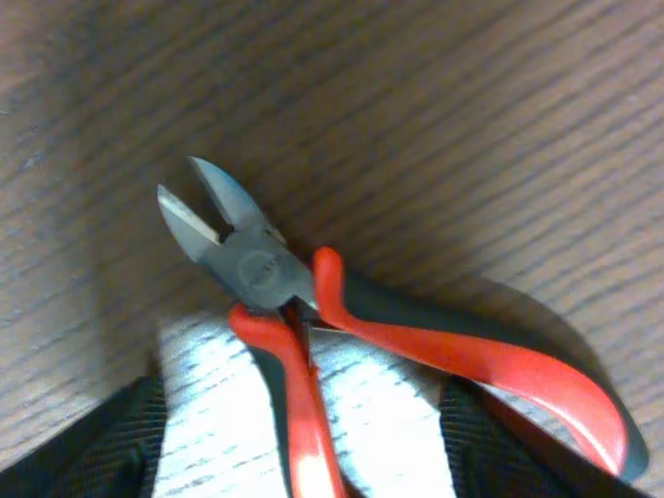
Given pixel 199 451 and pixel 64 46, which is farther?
pixel 199 451

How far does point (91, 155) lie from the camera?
0.257ft

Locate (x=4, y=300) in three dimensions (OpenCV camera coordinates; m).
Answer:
(-0.066, 0.010, 0.086)

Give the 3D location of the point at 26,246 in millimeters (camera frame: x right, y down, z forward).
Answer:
(-59, 0, 82)

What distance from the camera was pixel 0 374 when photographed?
0.090 m

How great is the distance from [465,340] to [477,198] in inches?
1.08

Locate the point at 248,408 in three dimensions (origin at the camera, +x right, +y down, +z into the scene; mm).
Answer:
(-18, 35, 97)

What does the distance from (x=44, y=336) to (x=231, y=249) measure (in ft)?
0.156

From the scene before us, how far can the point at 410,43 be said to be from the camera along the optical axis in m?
0.077

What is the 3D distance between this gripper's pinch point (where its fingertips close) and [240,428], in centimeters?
1.5

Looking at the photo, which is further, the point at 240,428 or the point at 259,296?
the point at 240,428

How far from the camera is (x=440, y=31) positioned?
0.077m

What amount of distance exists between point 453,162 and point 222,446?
3.08 inches

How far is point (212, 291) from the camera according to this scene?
0.289 ft

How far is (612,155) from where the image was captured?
0.282ft

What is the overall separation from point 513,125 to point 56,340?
0.099 meters

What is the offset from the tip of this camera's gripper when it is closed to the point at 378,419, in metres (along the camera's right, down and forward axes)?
(0.017, 0.003, 0.006)

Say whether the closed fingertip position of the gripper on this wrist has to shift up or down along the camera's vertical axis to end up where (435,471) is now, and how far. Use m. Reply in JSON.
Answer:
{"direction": "down", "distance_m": 0.017}

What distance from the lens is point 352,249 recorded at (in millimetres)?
88

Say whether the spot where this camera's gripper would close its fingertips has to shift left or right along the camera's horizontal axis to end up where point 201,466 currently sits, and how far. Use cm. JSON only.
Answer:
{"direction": "left", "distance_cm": 2.3}

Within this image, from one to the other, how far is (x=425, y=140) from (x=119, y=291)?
6.6 centimetres

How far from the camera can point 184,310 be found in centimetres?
8.9

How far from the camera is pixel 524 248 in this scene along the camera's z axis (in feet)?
0.296
